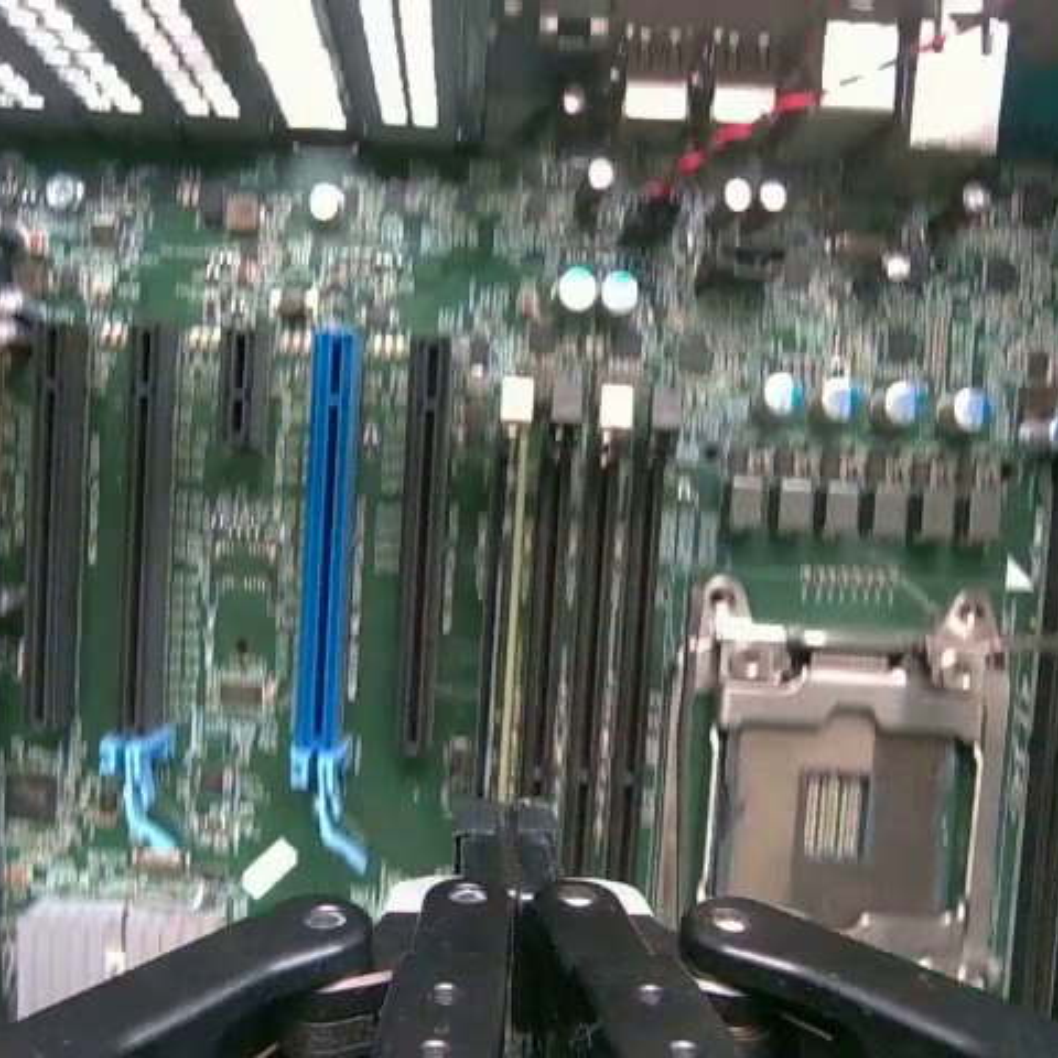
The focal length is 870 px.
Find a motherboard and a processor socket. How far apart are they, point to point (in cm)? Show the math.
Motherboard: pixel (411, 490), depth ≈ 18.5 cm
Processor socket: pixel (856, 739), depth ≈ 19.1 cm
Difference across the image ≈ 11.2 cm
Depth difference = 19.1 − 18.5 = 0.6 cm
Distance = √(difference across the image² + depth difference²) = √(11.2² + 0.6²) = 11.2 cm
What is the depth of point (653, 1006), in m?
0.081
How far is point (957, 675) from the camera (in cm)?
18.9
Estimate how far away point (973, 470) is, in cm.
19.1
